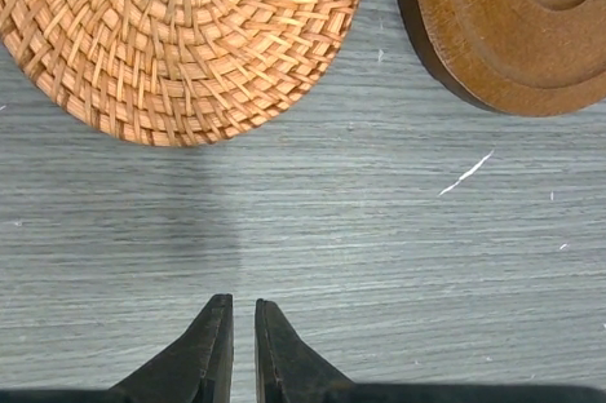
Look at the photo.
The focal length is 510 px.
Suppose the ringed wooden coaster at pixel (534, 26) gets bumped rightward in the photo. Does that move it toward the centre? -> no
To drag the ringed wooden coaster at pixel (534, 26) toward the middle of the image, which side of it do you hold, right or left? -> left
